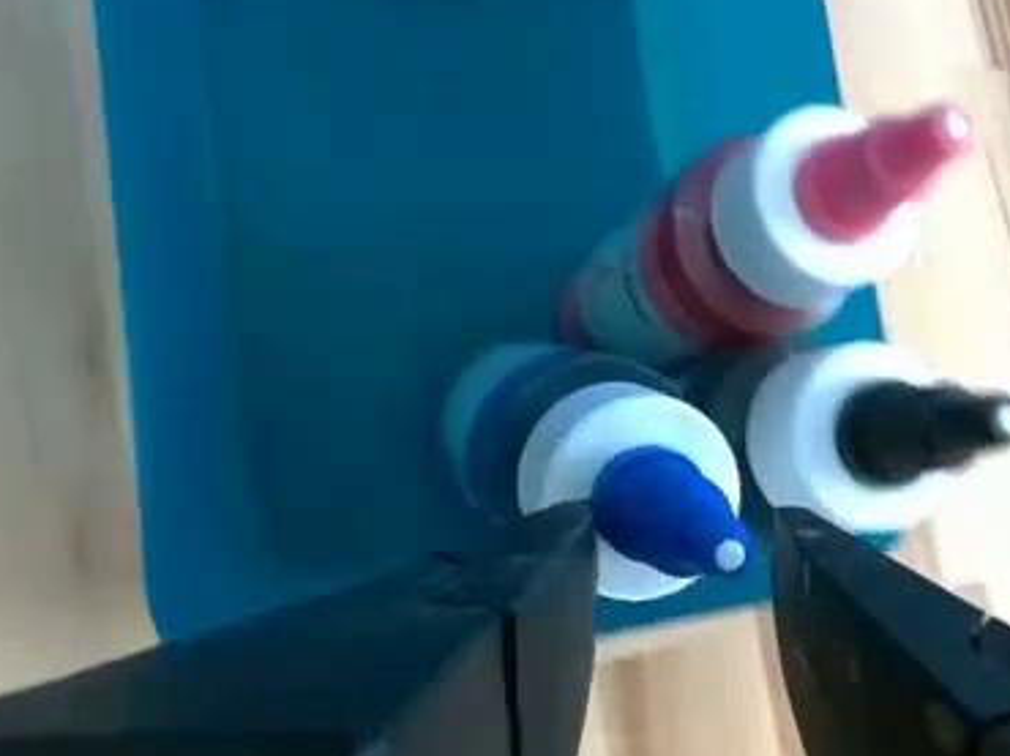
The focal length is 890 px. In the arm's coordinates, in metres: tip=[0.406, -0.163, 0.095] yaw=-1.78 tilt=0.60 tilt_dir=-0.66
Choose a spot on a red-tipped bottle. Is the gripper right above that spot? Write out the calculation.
Red-tipped bottle: pixel (771, 241)
Where the gripper would land: (694, 542)
Error right in the image ≈ 0.014 m
Error up in the image ≈ 0.042 m
Image right, in the arm's axes = (cos(yaw), sin(yaw)) = (cos(-1.78), sin(-1.78)) = (-0.208, -0.978)
Image up, in the arm's axes = (-sin(yaw), cos(yaw)) = (0.978, -0.208)
Move = error right × image right + error up × image up = 0.014 × (-0.208, -0.978) + 0.042 × (0.978, -0.208) = (0.038, -0.022) m
Target = tip + move = (0.406, -0.163) + (0.038, -0.022) = (0.444, -0.185) m
Length of the move = √(0.038² + (-0.022)²) = 0.044 m
Lined up (within 0.02 m)? 0.044 ≥ 0.02, so no
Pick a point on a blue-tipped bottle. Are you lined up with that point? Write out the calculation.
Blue-tipped bottle: pixel (621, 468)
Where the gripper would land: (694, 542)
Error right in the image ≈ -0.010 m
Error up in the image ≈ 0.008 m
Image right, in the arm's axes = (cos(yaw), sin(yaw)) = (cos(-1.78), sin(-1.78)) = (-0.208, -0.978)
Image up, in the arm's axes = (-sin(yaw), cos(yaw)) = (0.978, -0.208)
Move = error right × image right + error up × image up = -0.010 × (-0.208, -0.978) + 0.008 × (0.978, -0.208) = (0.010, 0.008) m
Target = tip + move = (0.406, -0.163) + (0.010, 0.008) = (0.416, -0.155) m
Length of the move = √(0.010² + 0.008²) = 0.013 m
Lined up (within 0.02 m)? 0.013 < 0.02, so yes
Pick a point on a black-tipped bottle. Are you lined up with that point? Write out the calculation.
Black-tipped bottle: pixel (866, 438)
Where the gripper would land: (694, 542)
Error right in the image ≈ 0.024 m
Error up in the image ≈ 0.013 m
Image right, in the arm's axes = (cos(yaw), sin(yaw)) = (cos(-1.78), sin(-1.78)) = (-0.208, -0.978)
Image up, in the arm's axes = (-sin(yaw), cos(yaw)) = (0.978, -0.208)
Move = error right × image right + error up × image up = 0.024 × (-0.208, -0.978) + 0.013 × (0.978, -0.208) = (0.008, -0.026) m
Target = tip + move = (0.406, -0.163) + (0.008, -0.026) = (0.414, -0.189) m
Length of the move = √(0.008² + (-0.026)²) = 0.027 m
Lined up (within 0.02 m)? 0.027 ≥ 0.02, so no
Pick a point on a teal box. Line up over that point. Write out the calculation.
Teal box: pixel (348, 222)
Where the gripper would land: (694, 542)
Error right in the image ≈ -0.044 m
Error up in the image ≈ 0.071 m
Image right, in the arm's axes = (cos(yaw), sin(yaw)) = (cos(-1.78), sin(-1.78)) = (-0.208, -0.978)
Image up, in the arm's axes = (-sin(yaw), cos(yaw)) = (0.978, -0.208)
Move = error right × image right + error up × image up = -0.044 × (-0.208, -0.978) + 0.071 × (0.978, -0.208) = (0.079, 0.028) m
Target = tip + move = (0.406, -0.163) + (0.079, 0.028) = (0.485, -0.135) m
Length of the move = √(0.079² + 0.028²) = 0.084 m
Lined up to begin with (within 0.02 m)? 0.084 ≥ 0.02, so no
